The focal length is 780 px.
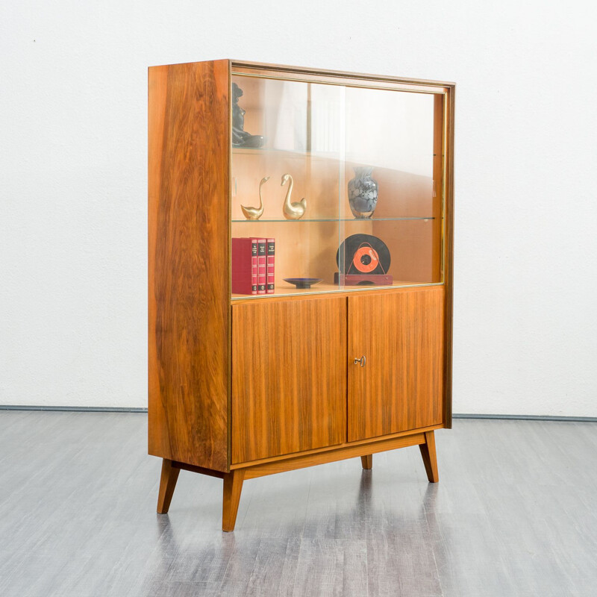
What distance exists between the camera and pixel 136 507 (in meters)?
3.03

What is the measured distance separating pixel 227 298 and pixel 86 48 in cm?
237

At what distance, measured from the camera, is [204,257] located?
273 cm

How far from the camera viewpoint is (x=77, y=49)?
14.3 feet

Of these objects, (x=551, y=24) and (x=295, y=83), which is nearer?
(x=295, y=83)

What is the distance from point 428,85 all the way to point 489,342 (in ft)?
5.91

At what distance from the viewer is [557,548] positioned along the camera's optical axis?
2.67m

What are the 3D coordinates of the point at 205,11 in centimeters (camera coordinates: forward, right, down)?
(431, -51, -159)

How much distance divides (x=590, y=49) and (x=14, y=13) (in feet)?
10.5

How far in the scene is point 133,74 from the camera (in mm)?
4367

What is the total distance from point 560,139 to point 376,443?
86.4 inches

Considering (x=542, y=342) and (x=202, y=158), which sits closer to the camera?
(x=202, y=158)

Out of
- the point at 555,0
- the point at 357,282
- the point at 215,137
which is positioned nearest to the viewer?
the point at 215,137

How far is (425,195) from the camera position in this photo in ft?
10.9

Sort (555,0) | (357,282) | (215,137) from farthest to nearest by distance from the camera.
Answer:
(555,0), (357,282), (215,137)

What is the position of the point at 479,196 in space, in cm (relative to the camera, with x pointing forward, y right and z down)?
(440, 102, -57)

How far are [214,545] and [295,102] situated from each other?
163cm

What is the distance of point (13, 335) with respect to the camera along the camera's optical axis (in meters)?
4.54

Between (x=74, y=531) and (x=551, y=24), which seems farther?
(x=551, y=24)

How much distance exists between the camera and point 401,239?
3.28m

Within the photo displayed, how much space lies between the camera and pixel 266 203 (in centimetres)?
294

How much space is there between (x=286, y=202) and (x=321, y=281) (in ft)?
1.12

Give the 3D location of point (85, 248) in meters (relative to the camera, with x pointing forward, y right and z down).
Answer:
(4.47, -1.22, -0.28)
